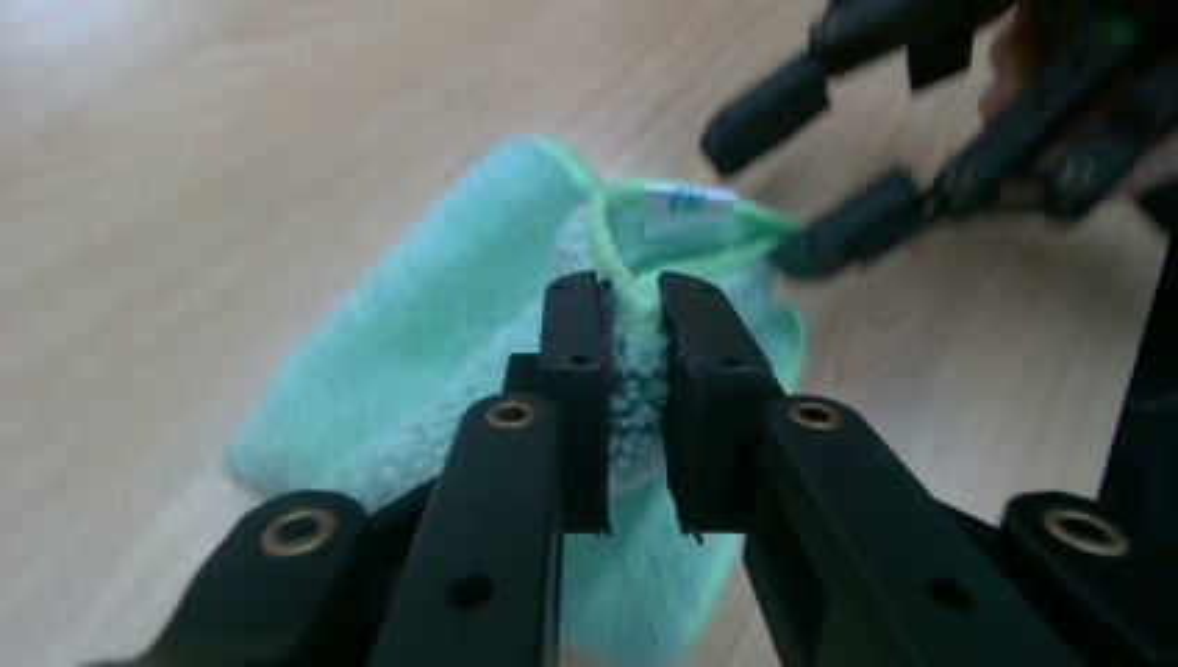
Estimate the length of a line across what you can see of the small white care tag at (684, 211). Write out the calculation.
Real size ≈ 2.1 cm
Endpoints: (645, 211), (726, 211)
Size in the image = 726 − 645 = 81 px
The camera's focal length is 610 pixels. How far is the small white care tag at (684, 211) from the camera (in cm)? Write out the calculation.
Depth = focal length × real size ÷ size in the image = 610 × 2.1 ÷ 81 = 15.8 cm
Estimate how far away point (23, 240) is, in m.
0.163
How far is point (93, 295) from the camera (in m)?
0.162
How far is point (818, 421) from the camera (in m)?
0.076
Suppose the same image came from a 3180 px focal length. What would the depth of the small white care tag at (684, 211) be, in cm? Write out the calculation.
Depth = focal length × real size ÷ size in the image = 3180 × 2.1 ÷ 81 = 82.4 cm
